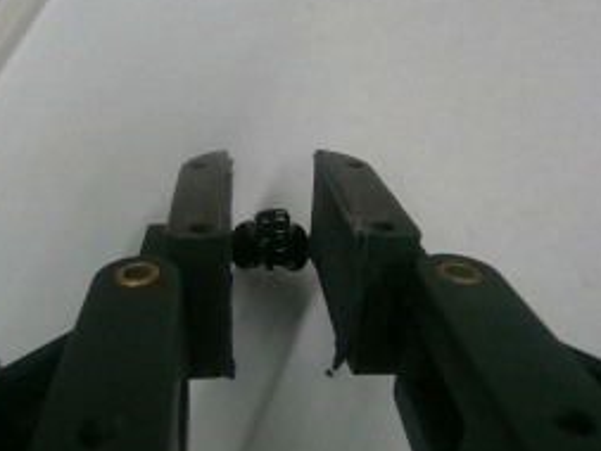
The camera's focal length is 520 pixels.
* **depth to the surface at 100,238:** 11.5 centimetres
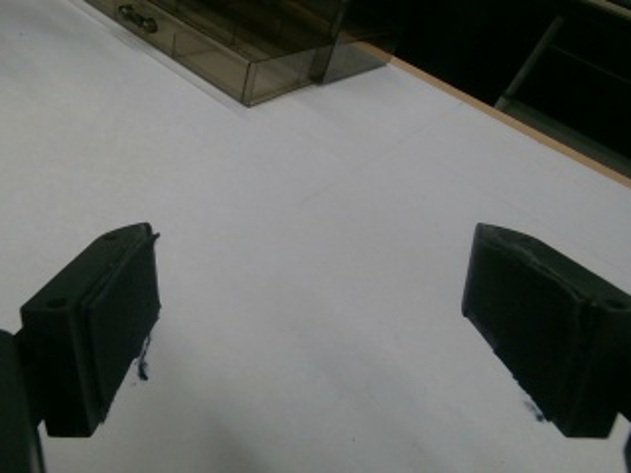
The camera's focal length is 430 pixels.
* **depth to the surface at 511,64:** 151.6 centimetres
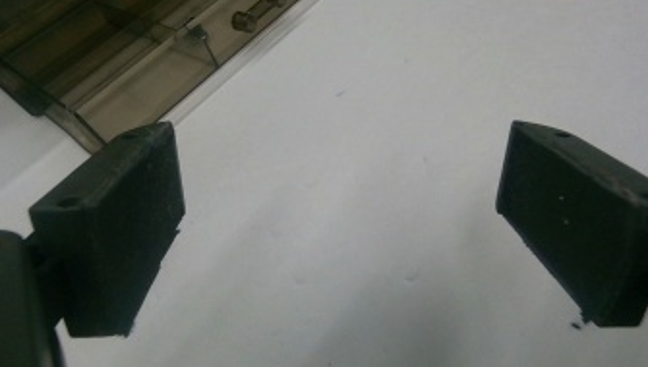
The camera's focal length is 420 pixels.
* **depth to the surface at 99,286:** 7.0 centimetres
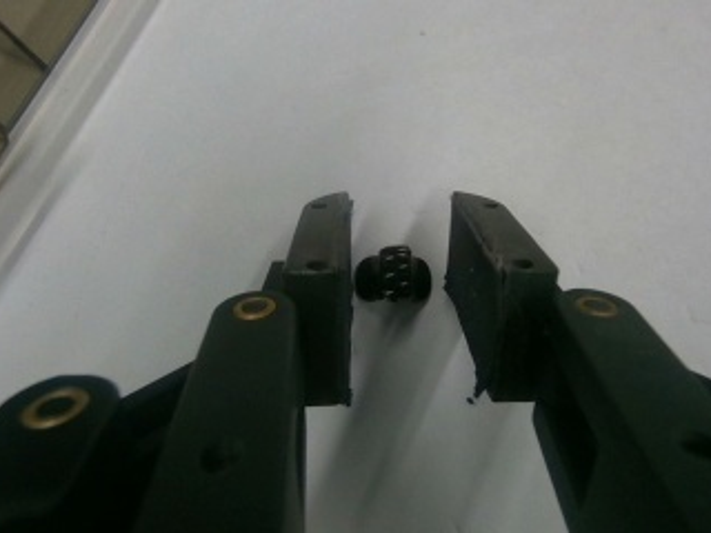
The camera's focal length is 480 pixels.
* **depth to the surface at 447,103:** 11.8 centimetres
